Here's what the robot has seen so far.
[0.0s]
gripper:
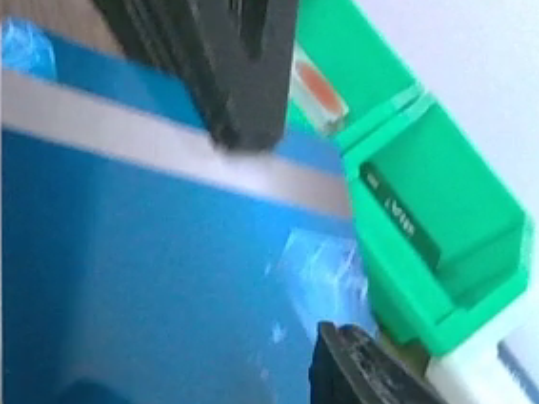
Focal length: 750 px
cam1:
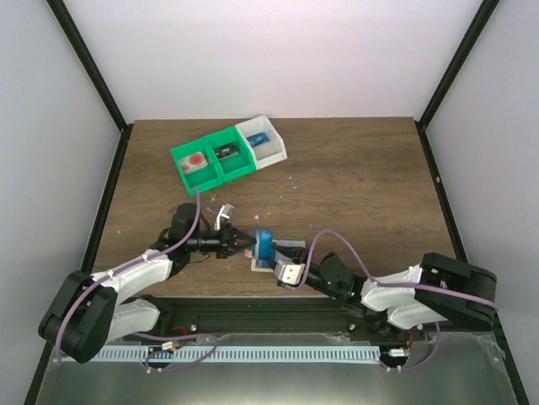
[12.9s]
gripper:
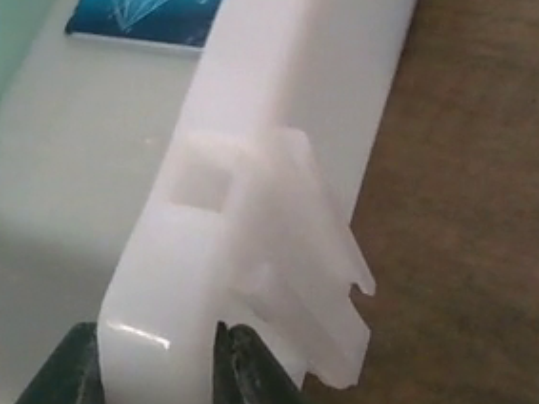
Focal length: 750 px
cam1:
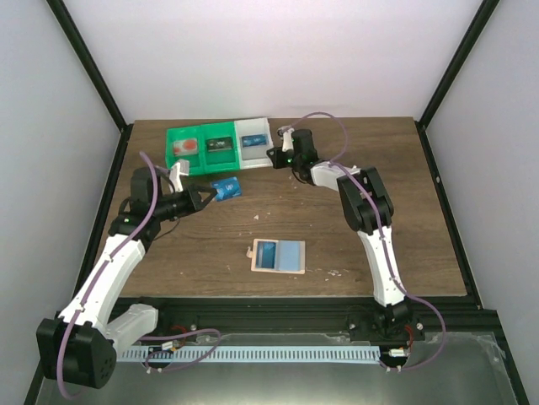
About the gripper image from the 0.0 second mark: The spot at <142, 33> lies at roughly 12 centimeters from the camera.
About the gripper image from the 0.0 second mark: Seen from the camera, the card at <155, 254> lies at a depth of 11 centimeters.
